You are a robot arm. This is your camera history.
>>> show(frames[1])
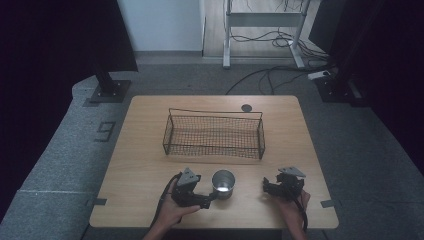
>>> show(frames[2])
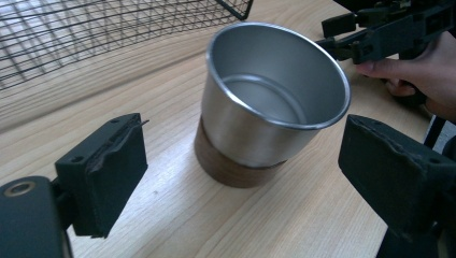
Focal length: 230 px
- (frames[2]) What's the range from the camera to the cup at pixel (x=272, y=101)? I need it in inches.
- The depth is 6.4 inches.
